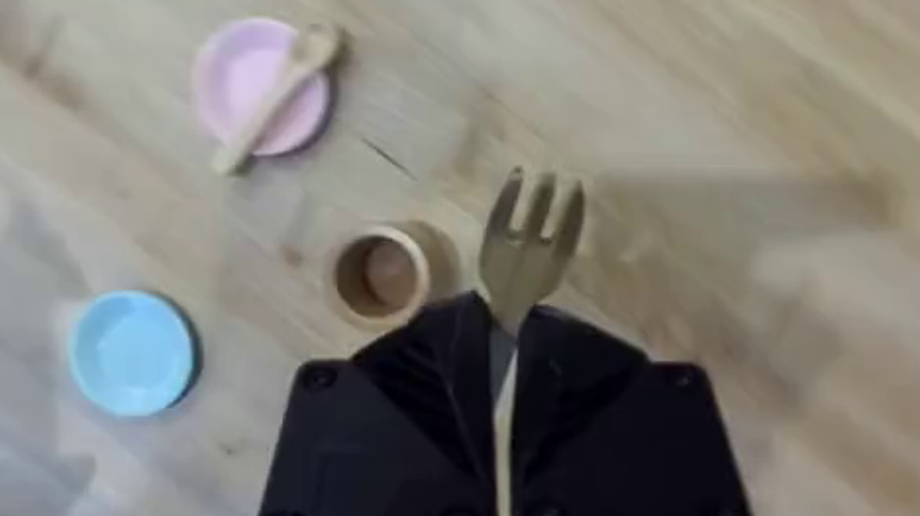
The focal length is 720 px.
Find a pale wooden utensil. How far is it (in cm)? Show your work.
Position in the image: (318, 40)
Endpoints: (229, 173), (331, 24)
Span in the image = sqrt((331 - 229)**2 + (173 - 24)**2) = 181 px
Physical span ~ 10.4 cm
Distance = focal length * physical span / span in the image = 720 * 10.4 / 181 = 41.4 cm
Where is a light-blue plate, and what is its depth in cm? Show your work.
Position in the image: (130, 344)
Endpoints: (69, 353), (195, 353)
Span in the image = 195 - 69 = 126 px
Physical span ~ 8.1 cm
Distance = focal length * physical span / span in the image = 720 * 8.1 / 126 = 46.3 cm
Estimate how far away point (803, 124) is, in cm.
40.9
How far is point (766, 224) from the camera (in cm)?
41.5
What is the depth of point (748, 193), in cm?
41.4
